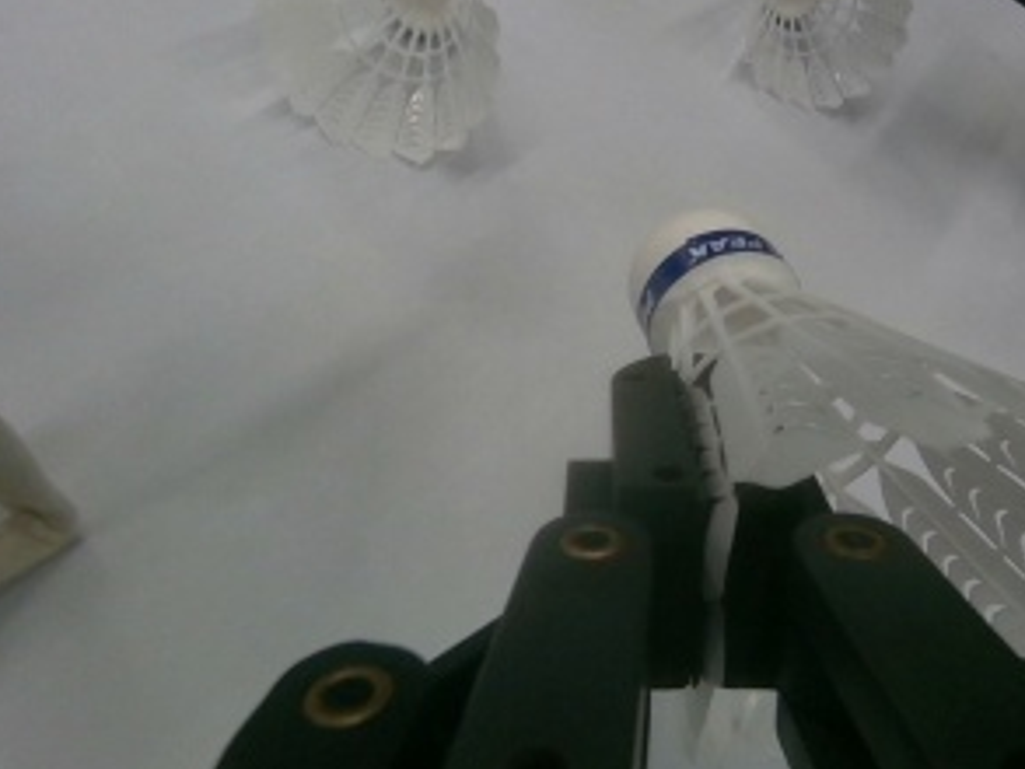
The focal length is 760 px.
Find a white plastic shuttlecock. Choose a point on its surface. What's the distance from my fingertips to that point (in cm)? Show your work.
Where the fingertips would meet: at (670, 424), depth: about 11.4 cm
White plastic shuttlecock: at (376, 19), depth: about 23.1 cm
Ahead = object depth - fingertip depth = 23.1 - 11.4 = 11.7 cm
Right of the fingertips: about -8.0 cm
Down from the fingertips: about -11.6 cm
Total distance = sqrt(ahead^2 + right^2 + down^2) = sqrt(11.7^2 + (-8.0)^2 + (-11.6)^2) = 18.3 cm
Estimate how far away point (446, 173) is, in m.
0.229
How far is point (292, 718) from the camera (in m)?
0.054
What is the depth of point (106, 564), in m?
0.145
